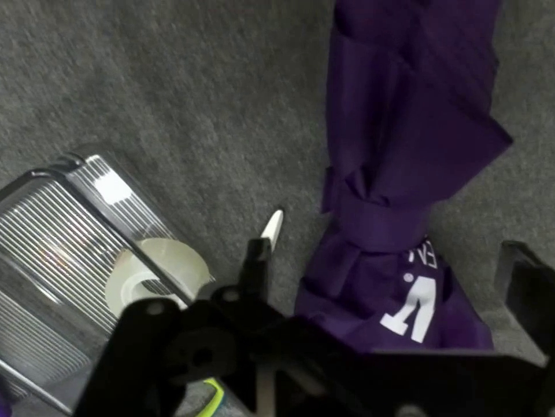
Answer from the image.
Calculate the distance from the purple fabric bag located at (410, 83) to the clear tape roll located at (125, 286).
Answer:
Taking depth into account, the purple fabric bag located at (410, 83) and the clear tape roll located at (125, 286) are 7.1 inches apart.
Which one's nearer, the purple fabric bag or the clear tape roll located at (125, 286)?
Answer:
Weighing the purple fabric bag against the clear tape roll located at (125, 286) for camera distance, the nearer is the purple fabric bag.
